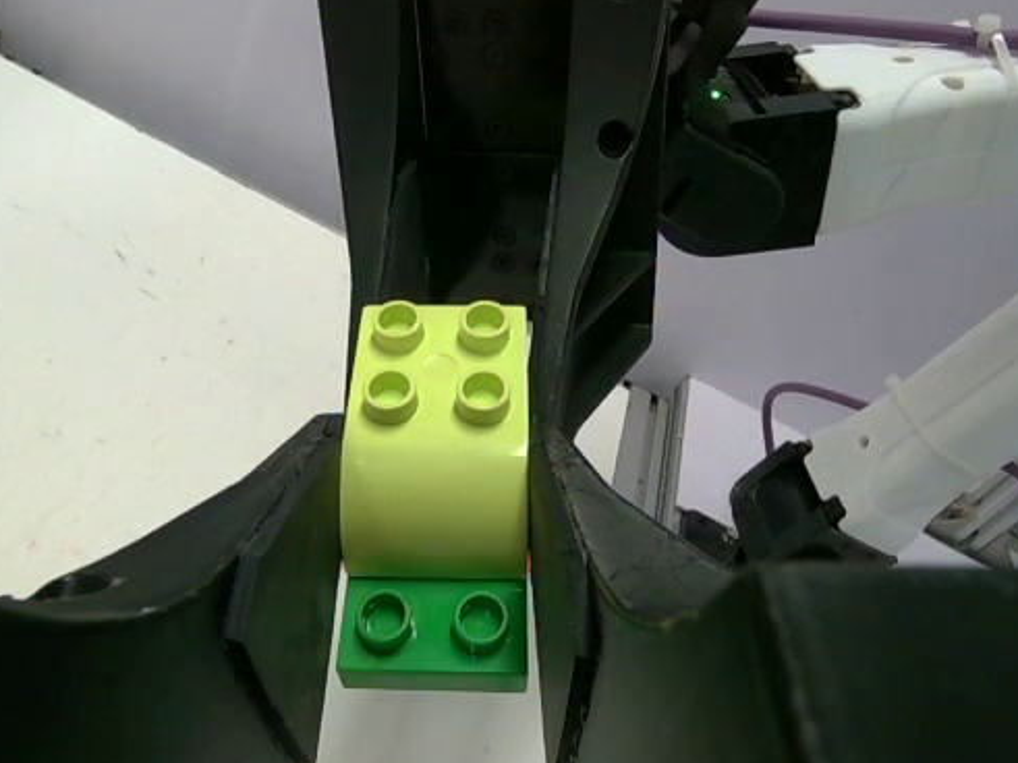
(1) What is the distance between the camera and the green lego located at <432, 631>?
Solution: 133 mm
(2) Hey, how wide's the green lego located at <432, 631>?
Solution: 17 mm
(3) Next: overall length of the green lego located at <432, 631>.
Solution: 30 mm
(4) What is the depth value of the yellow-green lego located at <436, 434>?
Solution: 137 mm
